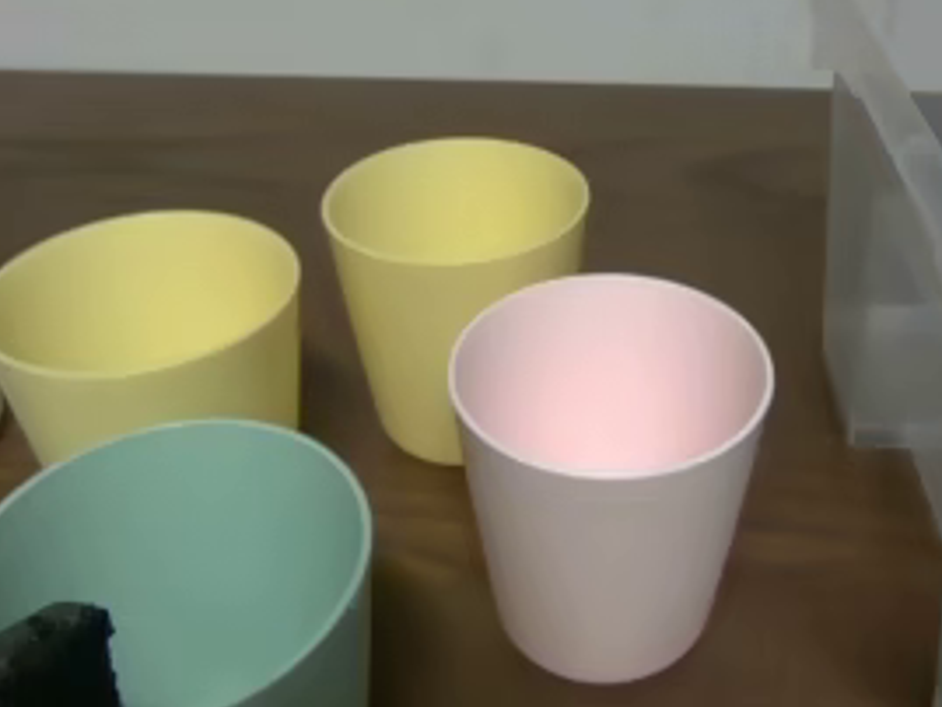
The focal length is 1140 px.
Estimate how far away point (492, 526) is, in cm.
26.1
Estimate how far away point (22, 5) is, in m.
0.580
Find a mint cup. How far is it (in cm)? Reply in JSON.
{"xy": [197, 530], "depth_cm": 25.3}
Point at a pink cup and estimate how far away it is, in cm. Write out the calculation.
Pixel: (611, 369)
Edges: (612, 274), (612, 680)
Size in pixels = 680 - 274 = 406 px
Real size ≈ 10.1 cm
Distance = focal length * real size / size in pixels = 1140 * 10.1 / 406 = 28.4 cm
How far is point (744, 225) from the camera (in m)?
0.487
